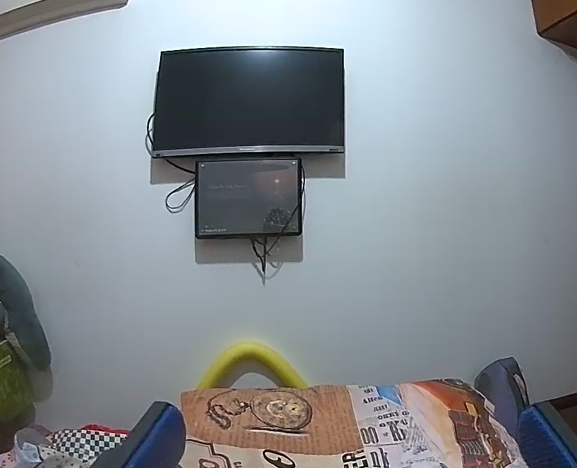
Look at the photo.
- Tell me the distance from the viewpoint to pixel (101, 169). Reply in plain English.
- Relative to the camera, pixel (101, 169) sits at a depth of 1.49 metres.
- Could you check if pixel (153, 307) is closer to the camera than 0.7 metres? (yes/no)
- No.
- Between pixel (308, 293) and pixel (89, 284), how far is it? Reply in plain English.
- A string stretched from pixel (89, 284) to pixel (308, 293) would measure 0.89 metres.
